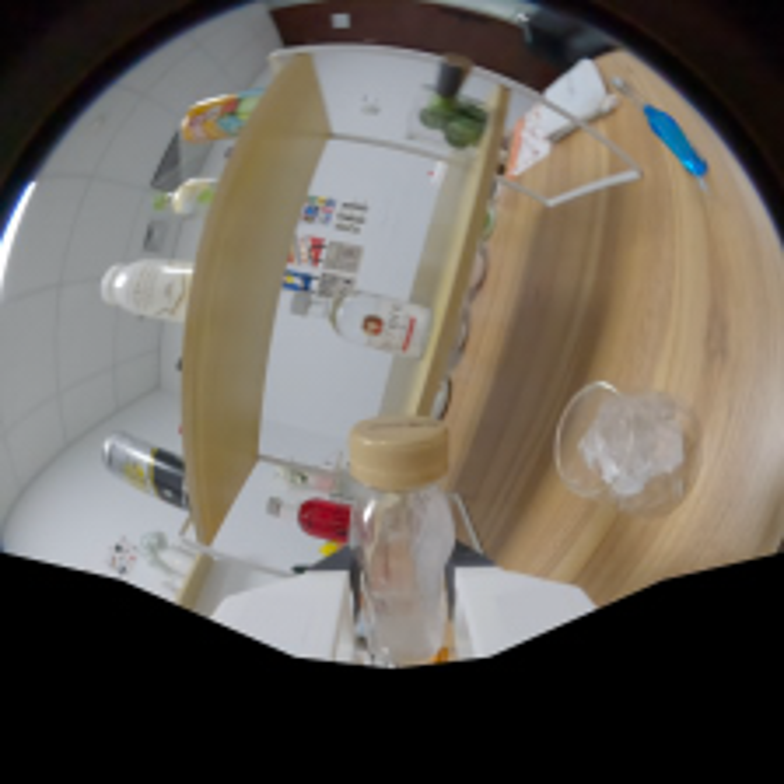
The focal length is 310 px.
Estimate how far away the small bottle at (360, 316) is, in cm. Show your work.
Physical span ≈ 3.1 cm
Edges: (355, 340), (366, 296)
Apparent span = √((366 − 355)² + (340 − 296)²) = 45 px
Depth = focal length × physical span / apparent span = 310 × 3.1 / 45 = 21.4 cm
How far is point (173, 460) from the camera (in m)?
0.24
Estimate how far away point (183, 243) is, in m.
1.69
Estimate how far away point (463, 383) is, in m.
0.57
